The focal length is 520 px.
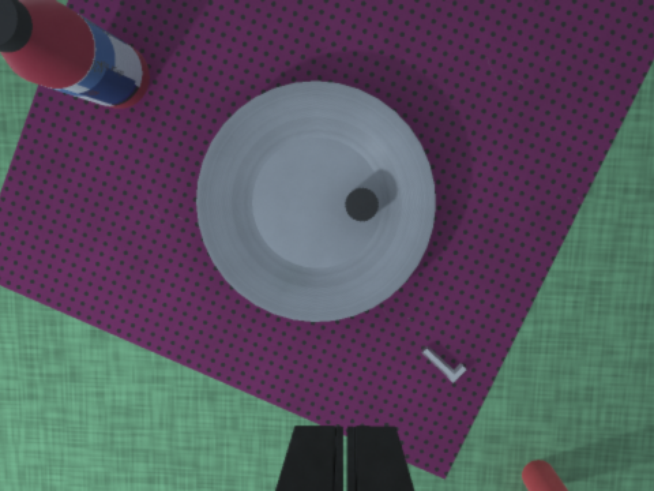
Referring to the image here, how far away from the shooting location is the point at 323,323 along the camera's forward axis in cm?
44.3

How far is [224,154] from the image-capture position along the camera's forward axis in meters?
0.41

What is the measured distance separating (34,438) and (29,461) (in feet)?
0.07

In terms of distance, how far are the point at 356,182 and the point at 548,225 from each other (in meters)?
0.16

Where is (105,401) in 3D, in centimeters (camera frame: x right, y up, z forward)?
(-19.4, -13.7, 46.3)

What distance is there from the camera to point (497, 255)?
42.8 cm

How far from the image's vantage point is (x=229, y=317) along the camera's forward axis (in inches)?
17.59

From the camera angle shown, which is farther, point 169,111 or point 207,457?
point 207,457

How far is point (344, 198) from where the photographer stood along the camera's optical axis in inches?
16.76

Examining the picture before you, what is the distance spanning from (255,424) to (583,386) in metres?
0.28

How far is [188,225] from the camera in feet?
1.44

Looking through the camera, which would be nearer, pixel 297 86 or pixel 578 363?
pixel 297 86

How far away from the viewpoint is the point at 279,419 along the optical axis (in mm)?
455

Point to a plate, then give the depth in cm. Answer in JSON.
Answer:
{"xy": [301, 194], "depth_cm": 42.7}

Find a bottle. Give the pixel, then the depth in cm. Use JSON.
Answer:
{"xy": [59, 49], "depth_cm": 31.3}

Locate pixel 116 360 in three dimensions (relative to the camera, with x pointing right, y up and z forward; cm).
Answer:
(-18.2, -10.0, 45.8)

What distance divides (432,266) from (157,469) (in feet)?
0.99

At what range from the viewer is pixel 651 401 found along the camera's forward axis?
1.426ft

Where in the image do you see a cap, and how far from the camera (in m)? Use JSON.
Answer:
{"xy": [361, 205], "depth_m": 0.408}

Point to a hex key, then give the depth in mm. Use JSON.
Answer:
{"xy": [443, 364], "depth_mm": 434}
